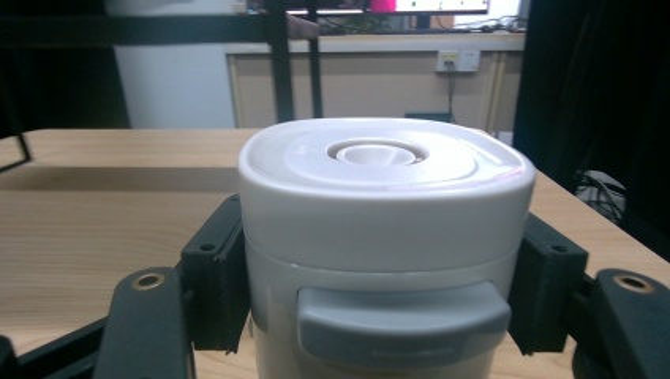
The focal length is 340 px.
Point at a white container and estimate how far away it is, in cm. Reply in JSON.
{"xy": [387, 199], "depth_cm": 5.7}
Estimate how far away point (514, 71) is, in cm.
149.4
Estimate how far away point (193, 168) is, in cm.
43.1
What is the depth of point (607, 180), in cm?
136.3
